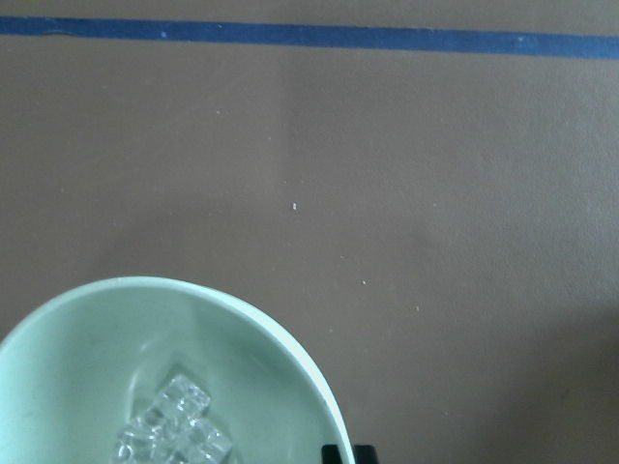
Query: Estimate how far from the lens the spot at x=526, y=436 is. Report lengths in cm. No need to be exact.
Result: Around 19 cm
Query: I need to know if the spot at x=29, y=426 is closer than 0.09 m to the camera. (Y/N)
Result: N
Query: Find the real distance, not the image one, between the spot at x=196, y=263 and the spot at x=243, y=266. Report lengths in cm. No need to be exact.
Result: Around 2 cm
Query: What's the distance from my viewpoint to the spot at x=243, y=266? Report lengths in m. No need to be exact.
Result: Around 0.21 m
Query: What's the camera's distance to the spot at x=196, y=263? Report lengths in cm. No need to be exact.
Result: Around 21 cm
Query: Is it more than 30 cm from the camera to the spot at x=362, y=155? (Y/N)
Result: N
